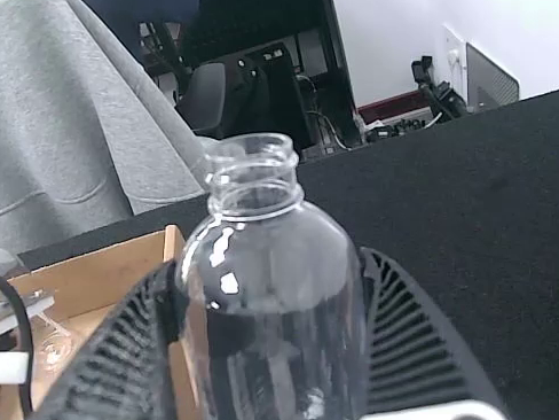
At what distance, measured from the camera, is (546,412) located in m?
0.245

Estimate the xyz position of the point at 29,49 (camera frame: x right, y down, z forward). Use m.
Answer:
(-0.264, -0.169, 0.552)

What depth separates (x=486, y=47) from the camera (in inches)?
43.52

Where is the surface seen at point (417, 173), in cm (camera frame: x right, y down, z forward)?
(10.8, -2.8, 40.5)

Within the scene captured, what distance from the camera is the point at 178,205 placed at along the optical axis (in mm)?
474

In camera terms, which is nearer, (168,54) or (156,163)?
(156,163)

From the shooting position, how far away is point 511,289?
30.1 centimetres

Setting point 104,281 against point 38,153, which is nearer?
point 104,281

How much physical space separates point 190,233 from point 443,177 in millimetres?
209

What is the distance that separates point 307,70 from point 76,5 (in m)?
1.063

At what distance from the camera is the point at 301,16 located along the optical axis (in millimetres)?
1469

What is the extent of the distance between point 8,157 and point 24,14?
0.164 m

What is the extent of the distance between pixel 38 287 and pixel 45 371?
5.7cm

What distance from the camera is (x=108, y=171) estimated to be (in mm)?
642

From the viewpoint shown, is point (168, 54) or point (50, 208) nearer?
point (50, 208)

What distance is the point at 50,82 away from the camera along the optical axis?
1.880 feet

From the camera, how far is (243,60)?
103.8 cm
